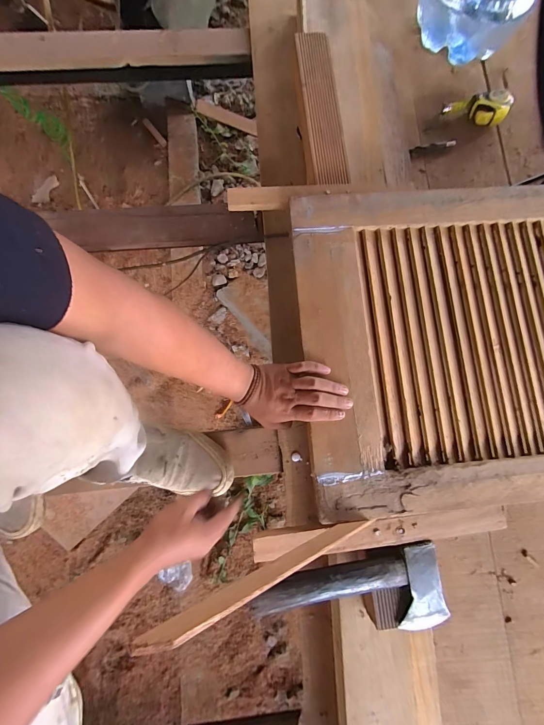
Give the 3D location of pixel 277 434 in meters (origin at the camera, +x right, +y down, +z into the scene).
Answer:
(0.011, 0.141, 0.605)

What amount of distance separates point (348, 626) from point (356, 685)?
0.076 meters

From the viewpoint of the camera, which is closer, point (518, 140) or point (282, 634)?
point (518, 140)

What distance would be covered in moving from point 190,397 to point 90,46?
46.25 inches

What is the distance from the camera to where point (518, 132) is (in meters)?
0.749

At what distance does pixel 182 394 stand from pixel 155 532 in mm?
1115

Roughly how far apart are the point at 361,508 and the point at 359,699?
298 millimetres

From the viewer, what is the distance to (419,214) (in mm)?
504

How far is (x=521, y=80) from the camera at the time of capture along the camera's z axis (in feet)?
2.518

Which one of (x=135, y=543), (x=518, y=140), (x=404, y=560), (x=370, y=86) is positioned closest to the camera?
(x=135, y=543)

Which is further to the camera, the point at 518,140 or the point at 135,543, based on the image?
the point at 518,140

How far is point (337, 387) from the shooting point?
17.51 inches

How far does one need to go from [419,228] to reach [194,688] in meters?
1.773

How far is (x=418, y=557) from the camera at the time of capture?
431mm

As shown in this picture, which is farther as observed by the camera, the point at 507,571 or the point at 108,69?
the point at 108,69

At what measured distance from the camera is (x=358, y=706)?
0.458 m

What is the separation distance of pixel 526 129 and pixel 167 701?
220.5 centimetres

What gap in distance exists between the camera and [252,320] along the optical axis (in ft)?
4.827

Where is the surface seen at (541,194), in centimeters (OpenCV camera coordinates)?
(46.6, -29.1, 53.7)

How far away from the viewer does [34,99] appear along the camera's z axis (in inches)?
65.36

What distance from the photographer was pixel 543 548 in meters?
0.569

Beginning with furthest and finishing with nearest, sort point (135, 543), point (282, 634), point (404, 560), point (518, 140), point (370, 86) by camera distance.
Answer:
point (282, 634)
point (518, 140)
point (370, 86)
point (404, 560)
point (135, 543)

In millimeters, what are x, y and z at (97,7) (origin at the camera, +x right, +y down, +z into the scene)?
(-1017, -2066, 1806)
